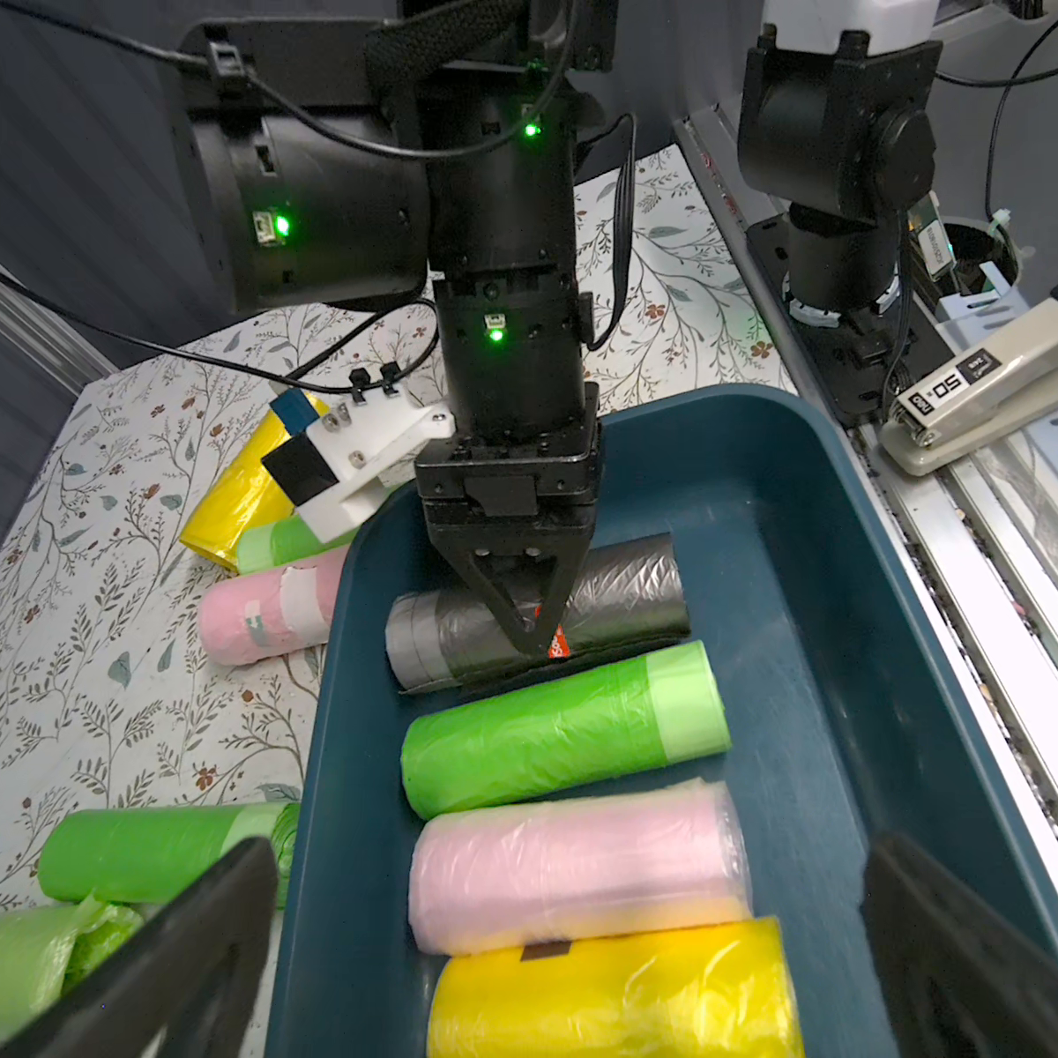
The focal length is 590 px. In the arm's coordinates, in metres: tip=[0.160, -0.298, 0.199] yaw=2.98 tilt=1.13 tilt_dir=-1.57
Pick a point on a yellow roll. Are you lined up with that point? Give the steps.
Yellow roll: at (680, 994)
Spot straight below the gripper: (700, 929)
Offset right in the picture ≈ -0.008 m
Offset up in the picture ≈ -0.018 m
Picture right, in the arm's axes = (cos(yaw), sin(yaw)) = (cos(2.98), sin(2.98)) = (-0.987, 0.161)
Picture up, in the arm's axes = (-sin(yaw), cos(yaw)) = (-0.161, -0.987)
Move = offset right × picture right + offset up × picture up = -0.008 × (-0.987, 0.161) + (-0.018) × (-0.161, -0.987) = (0.011, 0.016) m
Target = tip + move = (0.160, -0.298) + (0.011, 0.016) = (0.171, -0.282) m
Distance to move = √(0.011² + 0.016²) = 0.019 m
Lined up (within 0.02 m)? 0.019 < 0.02, so yes
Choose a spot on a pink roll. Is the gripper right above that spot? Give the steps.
Pink roll: at (579, 868)
Spot straight below the gripper: (700, 929)
Offset right in the picture ≈ -0.039 m
Offset up in the picture ≈ 0.018 m
Picture right, in the arm's axes = (cos(yaw), sin(yaw)) = (cos(2.98), sin(2.98)) = (-0.987, 0.161)
Picture up, in the arm's axes = (-sin(yaw), cos(yaw)) = (-0.161, -0.987)
Move = offset right × picture right + offset up × picture up = -0.039 × (-0.987, 0.161) + 0.018 × (-0.161, -0.987) = (0.036, -0.024) m
Target = tip + move = (0.160, -0.298) + (0.036, -0.024) = (0.196, -0.322) m
Distance to move = √(0.036² + (-0.024)²) = 0.043 m
Lined up (within 0.02 m)? 0.043 ≥ 0.02, so no
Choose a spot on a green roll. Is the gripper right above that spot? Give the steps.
Green roll: at (627, 718)
Spot straight below the gripper: (700, 929)
Offset right in the picture ≈ -0.020 m
Offset up in the picture ≈ 0.070 m
Picture right, in the arm's axes = (cos(yaw), sin(yaw)) = (cos(2.98), sin(2.98)) = (-0.987, 0.161)
Picture up, in the arm's axes = (-sin(yaw), cos(yaw)) = (-0.161, -0.987)
Move = offset right × picture right + offset up × picture up = -0.020 × (-0.987, 0.161) + 0.070 × (-0.161, -0.987) = (0.008, -0.072) m
Target = tip + move = (0.160, -0.298) + (0.008, -0.072) = (0.168, -0.370) m
Distance to move = √(0.008² + (-0.072)²) = 0.072 m
Lined up (within 0.02 m)? 0.072 ≥ 0.02, so no
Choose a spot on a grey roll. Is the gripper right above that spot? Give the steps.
Grey roll: at (450, 648)
Spot straight below the gripper: (700, 929)
Offset right in the picture ≈ -0.102 m
Offset up in the picture ≈ 0.107 m
Picture right, in the arm's axes = (cos(yaw), sin(yaw)) = (cos(2.98), sin(2.98)) = (-0.987, 0.161)
Picture up, in the arm's axes = (-sin(yaw), cos(yaw)) = (-0.161, -0.987)
Move = offset right × picture right + offset up × picture up = -0.102 × (-0.987, 0.161) + 0.107 × (-0.161, -0.987) = (0.083, -0.122) m
Target = tip + move = (0.160, -0.298) + (0.083, -0.122) = (0.243, -0.420) m
Distance to move = √(0.083² + (-0.122)²) = 0.148 m
Lined up (within 0.02 m)? 0.148 ≥ 0.02, so no
